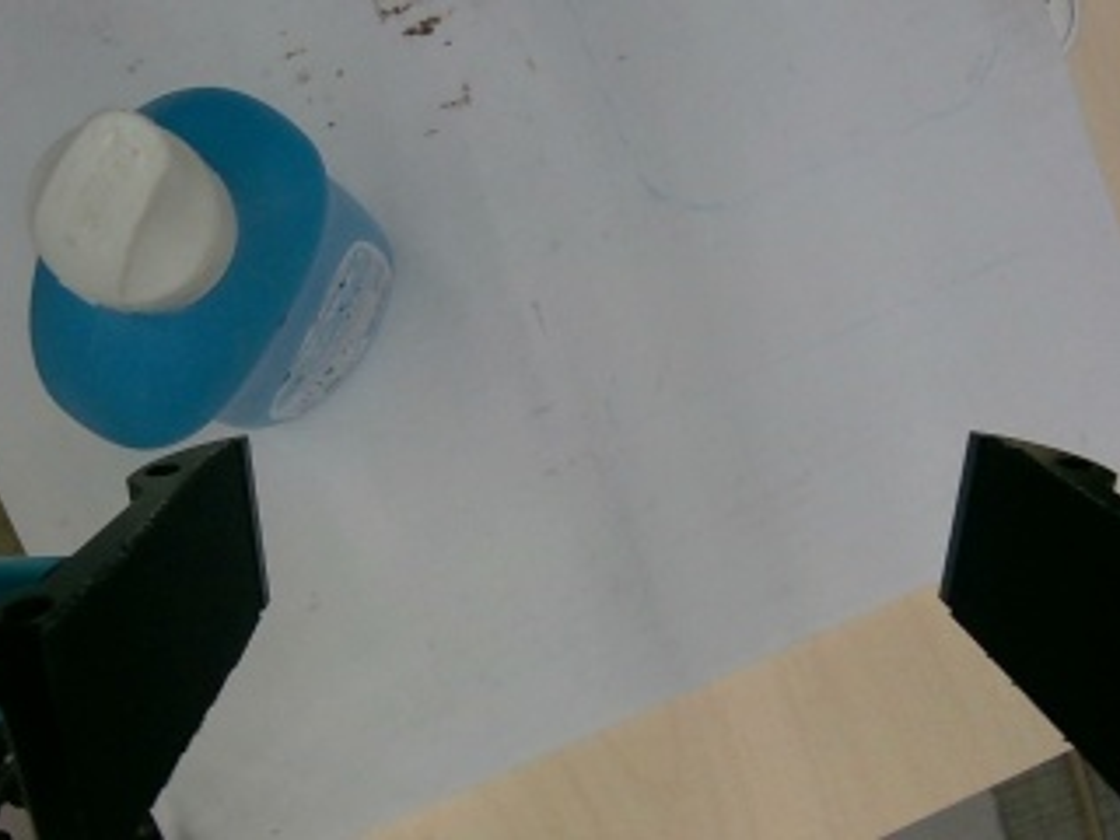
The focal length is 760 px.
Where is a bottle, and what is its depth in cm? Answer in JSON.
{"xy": [201, 264], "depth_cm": 13.7}
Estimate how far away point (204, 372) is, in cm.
16.1
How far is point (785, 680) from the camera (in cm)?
36.4
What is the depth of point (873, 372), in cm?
34.2
